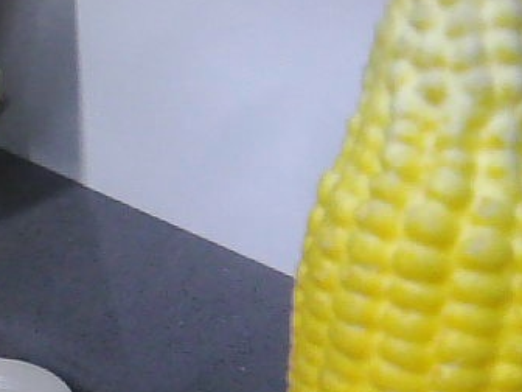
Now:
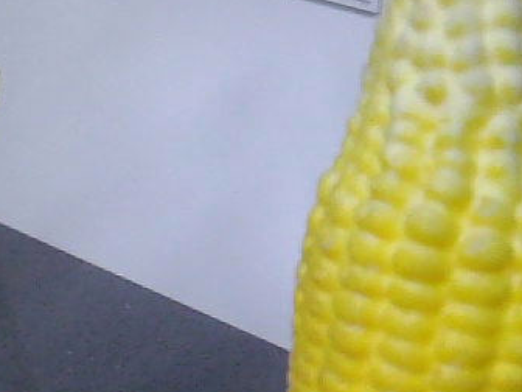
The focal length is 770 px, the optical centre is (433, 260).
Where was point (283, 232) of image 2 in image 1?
hidden
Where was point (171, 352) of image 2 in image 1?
[268, 311]
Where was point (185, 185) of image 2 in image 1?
[285, 158]
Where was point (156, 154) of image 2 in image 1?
[259, 130]
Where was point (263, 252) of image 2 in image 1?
hidden
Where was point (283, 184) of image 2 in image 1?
hidden
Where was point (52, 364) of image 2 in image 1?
[164, 318]
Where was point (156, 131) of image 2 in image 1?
[261, 108]
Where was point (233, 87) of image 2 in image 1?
[338, 67]
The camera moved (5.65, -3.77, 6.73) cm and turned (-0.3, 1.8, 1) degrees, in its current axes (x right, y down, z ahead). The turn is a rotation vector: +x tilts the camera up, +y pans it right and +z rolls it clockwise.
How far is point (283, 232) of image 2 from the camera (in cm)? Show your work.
Same point in image 1: hidden, so can't triangulate
Depth by eye ≈ 73.5 cm
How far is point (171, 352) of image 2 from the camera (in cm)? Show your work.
Same point in image 1: (268, 311)
Lens distortion: small
With the camera's turn undone = (268, 311) rotated by (0.3, -1.8, -1) degrees = (243, 310)
Shift in x = 243 − 171 = 72 px
Pixels from centre = 243 − 433 = -190 px
Depth = (focal length × move right − pixels from centre × move ahead) / shift = (770 × 5.65 − (-190) × 6.73) / 72 = (4350.5 − (-1278.7)) / 72 = 5629.2 / 72 = 78.2 cm
